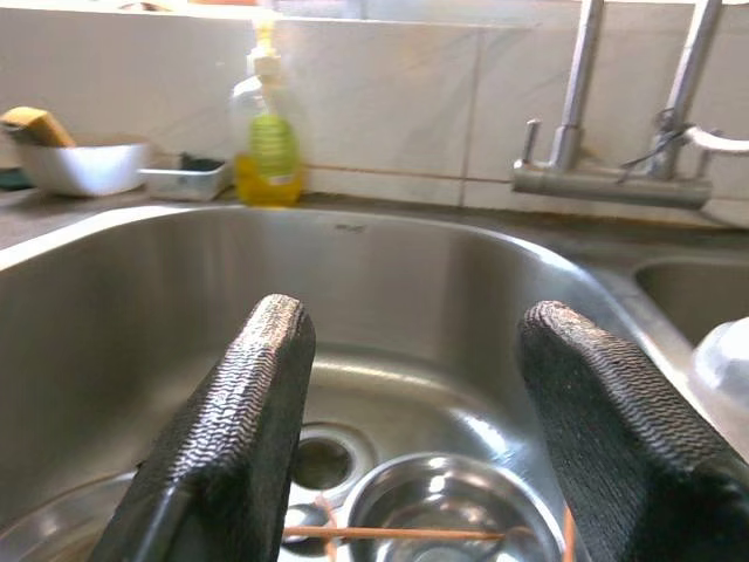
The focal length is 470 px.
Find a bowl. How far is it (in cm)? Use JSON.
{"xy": [457, 492], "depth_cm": 38.2}
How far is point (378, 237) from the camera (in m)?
0.507
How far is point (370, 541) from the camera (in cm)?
35.1
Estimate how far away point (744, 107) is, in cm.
46.2
